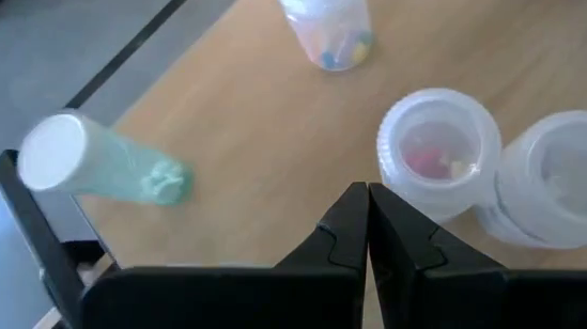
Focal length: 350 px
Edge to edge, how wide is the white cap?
26 millimetres wide.
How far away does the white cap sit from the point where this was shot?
Its depth is about 114 millimetres.
